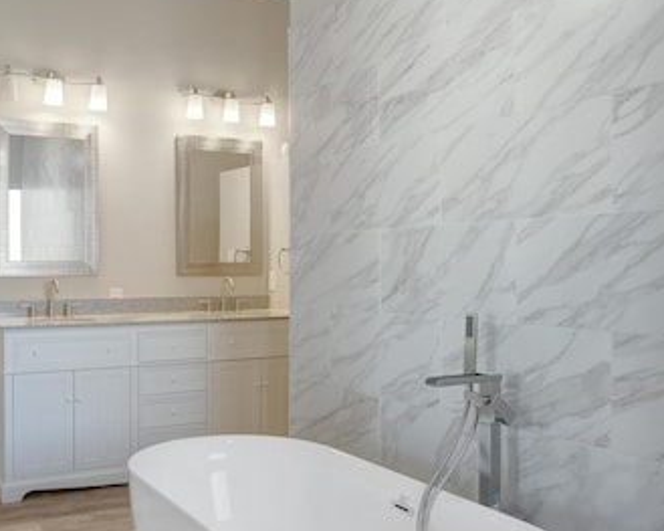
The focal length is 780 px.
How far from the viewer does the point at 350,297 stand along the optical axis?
2.95 meters

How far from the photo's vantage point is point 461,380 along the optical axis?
2216 mm

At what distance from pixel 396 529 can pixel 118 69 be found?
321cm

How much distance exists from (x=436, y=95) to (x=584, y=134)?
58 cm

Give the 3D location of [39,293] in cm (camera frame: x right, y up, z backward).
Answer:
(-161, -16, -410)

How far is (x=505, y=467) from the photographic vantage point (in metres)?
2.35

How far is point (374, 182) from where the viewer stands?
2825 millimetres

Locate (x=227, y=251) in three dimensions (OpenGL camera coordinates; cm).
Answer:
(-66, 9, -477)

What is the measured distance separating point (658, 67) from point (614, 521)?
3.67ft

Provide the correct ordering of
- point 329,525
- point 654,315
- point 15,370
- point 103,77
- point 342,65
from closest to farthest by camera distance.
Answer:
1. point 654,315
2. point 329,525
3. point 342,65
4. point 15,370
5. point 103,77

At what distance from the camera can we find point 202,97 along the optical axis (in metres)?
4.61

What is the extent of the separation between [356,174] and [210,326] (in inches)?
62.3

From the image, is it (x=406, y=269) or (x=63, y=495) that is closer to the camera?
(x=406, y=269)

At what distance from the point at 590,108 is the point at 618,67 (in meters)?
0.12

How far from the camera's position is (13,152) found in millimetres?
3989

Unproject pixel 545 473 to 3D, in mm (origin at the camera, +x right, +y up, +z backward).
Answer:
(576, -571, -2245)

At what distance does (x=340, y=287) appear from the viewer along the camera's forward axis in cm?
300

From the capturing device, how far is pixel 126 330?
3.86m

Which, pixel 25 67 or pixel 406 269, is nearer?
pixel 406 269

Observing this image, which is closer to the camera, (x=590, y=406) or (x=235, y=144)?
(x=590, y=406)

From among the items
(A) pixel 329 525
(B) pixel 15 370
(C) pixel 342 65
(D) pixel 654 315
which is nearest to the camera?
(D) pixel 654 315

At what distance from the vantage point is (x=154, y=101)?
4.50m

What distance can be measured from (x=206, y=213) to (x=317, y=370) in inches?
73.6
